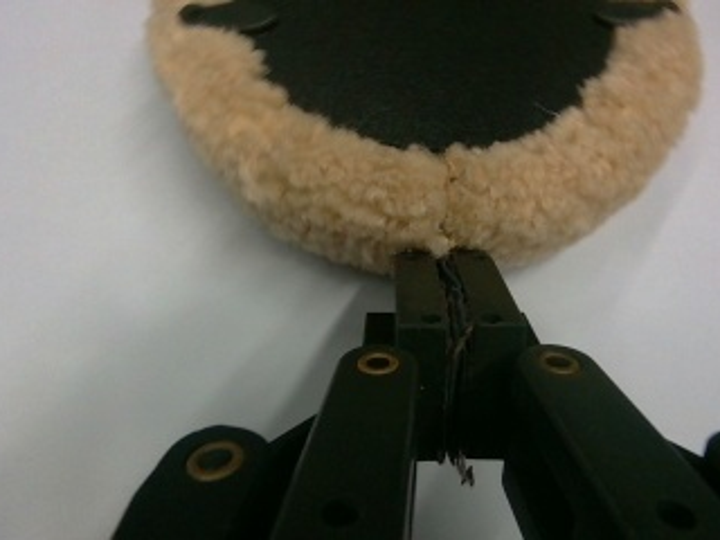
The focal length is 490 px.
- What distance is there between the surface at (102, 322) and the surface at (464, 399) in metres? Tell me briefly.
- Straight line: 0.083 m.
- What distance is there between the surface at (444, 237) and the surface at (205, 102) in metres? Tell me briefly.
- Straight line: 0.056 m.
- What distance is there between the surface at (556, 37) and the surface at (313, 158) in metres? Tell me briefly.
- Straight line: 0.071 m.
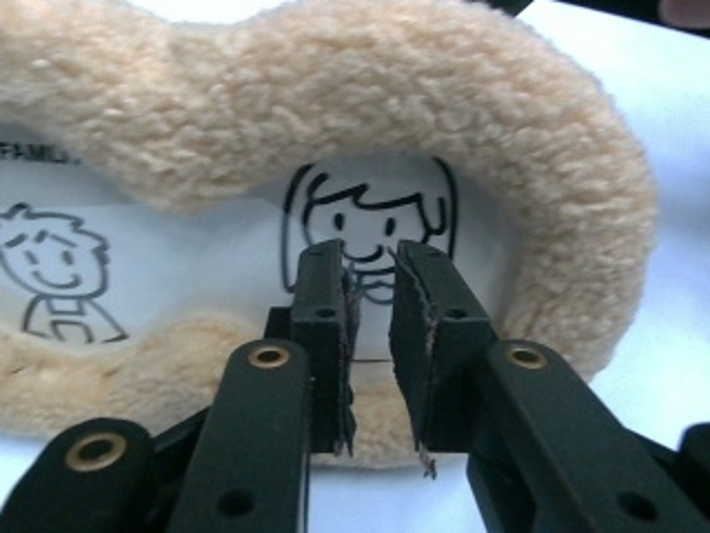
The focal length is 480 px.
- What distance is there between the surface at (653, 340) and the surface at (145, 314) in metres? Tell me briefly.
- Straight line: 0.194 m.
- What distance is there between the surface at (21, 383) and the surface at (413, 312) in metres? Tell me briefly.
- Straight line: 0.122 m.
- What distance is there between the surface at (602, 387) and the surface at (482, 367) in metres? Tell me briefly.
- Straight line: 0.137 m.
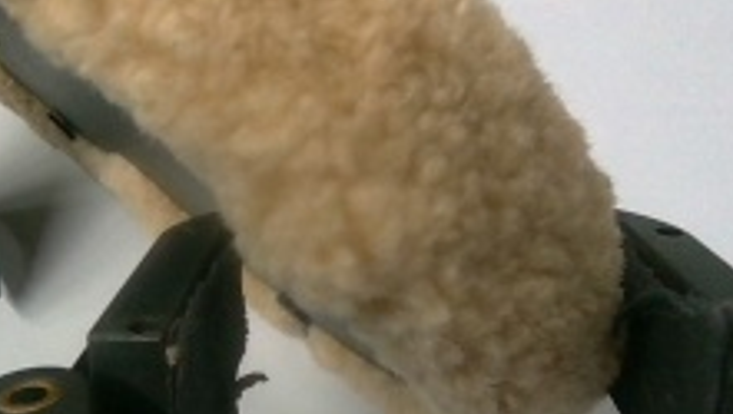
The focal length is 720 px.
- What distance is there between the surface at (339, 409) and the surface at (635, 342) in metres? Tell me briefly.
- Straight line: 0.088 m.
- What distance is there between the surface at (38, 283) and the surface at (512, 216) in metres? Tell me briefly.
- Straight line: 0.154 m.
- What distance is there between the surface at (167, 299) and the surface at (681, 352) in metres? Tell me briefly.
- Straight line: 0.054 m.
